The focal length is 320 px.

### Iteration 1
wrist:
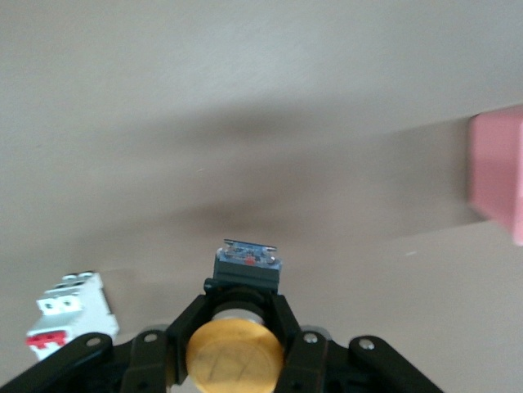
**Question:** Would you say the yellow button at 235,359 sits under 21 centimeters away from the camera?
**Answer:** Yes

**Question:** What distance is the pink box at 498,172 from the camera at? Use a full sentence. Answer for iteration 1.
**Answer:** From the lens, the pink box at 498,172 is about 26.7 centimeters away.

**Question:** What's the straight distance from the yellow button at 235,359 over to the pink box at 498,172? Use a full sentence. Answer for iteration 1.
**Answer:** Measured in 3D, the distance from the yellow button at 235,359 to the pink box at 498,172 is 27.2 centimeters.


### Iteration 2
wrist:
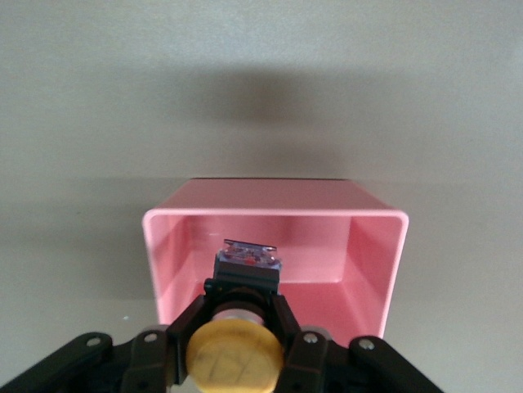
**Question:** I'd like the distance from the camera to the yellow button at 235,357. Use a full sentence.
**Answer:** Measured from the camera, the yellow button at 235,357 is 11.5 centimeters away.

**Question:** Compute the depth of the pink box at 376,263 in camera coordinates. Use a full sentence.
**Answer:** The pink box at 376,263 sits 20.9 centimeters from the camera.

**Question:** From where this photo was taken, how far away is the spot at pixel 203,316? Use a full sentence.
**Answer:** The range from the camera to the spot at pixel 203,316 is 14.9 centimeters.

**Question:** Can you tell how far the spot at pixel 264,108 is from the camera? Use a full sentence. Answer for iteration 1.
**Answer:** From the look of it, the spot at pixel 264,108 is 28.5 centimeters from the camera.

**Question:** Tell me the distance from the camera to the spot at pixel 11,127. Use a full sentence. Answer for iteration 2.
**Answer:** The photo places the spot at pixel 11,127 at a depth of 21.5 centimeters.

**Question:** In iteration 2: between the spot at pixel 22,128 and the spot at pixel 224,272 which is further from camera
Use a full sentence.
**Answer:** Of the pair the spot at pixel 22,128 and the spot at pixel 224,272, the one farther out is the spot at pixel 22,128.

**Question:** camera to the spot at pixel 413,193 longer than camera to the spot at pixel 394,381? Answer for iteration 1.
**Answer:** Yes

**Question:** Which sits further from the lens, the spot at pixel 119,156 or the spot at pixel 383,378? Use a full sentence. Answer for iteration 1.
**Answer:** Between the spot at pixel 383,378 and the spot at pixel 119,156, the greater distance from the camera belongs to the spot at pixel 119,156.

